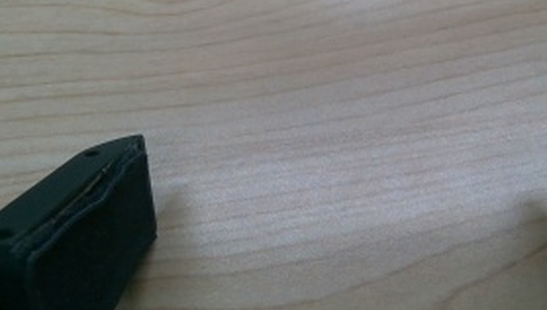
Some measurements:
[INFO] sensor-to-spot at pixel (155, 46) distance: 0.12 m
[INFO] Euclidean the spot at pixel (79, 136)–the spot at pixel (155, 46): 0.03 m
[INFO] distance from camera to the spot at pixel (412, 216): 0.10 m
